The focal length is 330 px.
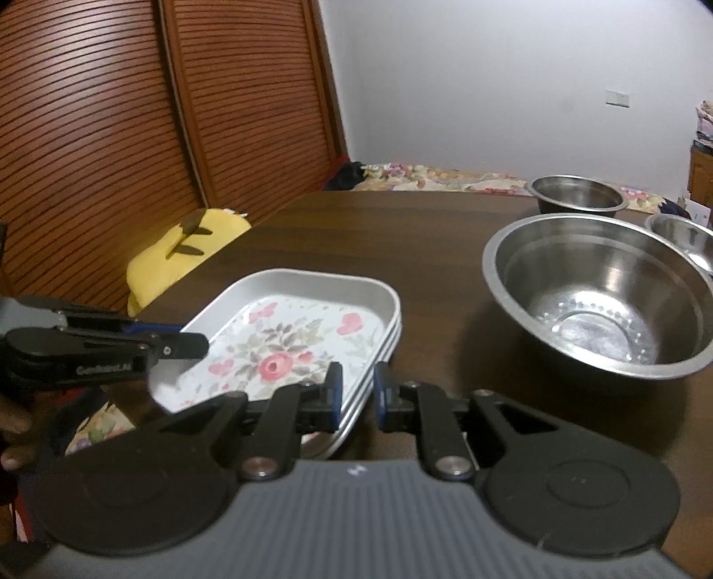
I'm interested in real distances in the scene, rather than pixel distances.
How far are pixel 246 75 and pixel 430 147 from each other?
1400mm

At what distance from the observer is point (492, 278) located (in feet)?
0.58

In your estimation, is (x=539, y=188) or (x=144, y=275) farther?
(x=144, y=275)

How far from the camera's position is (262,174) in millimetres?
1012

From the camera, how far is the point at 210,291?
0.34m

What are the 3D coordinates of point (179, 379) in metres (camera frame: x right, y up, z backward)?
(-0.116, -0.055, -0.183)

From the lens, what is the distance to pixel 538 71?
1.34 metres

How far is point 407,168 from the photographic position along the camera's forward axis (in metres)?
1.39

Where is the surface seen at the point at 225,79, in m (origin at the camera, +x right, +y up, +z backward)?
(-0.413, 0.656, -0.781)

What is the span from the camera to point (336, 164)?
52.39 inches

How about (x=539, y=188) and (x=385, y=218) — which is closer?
(x=539, y=188)

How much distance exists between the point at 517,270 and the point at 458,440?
0.18m

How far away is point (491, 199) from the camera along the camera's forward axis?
419 mm

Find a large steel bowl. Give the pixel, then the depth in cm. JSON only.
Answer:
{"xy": [597, 294], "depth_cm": 20.7}

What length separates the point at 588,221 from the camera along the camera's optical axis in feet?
0.67

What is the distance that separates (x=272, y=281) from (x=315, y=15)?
1385mm

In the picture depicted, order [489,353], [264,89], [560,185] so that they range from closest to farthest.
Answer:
[489,353]
[560,185]
[264,89]

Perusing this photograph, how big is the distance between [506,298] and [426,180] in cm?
125.3
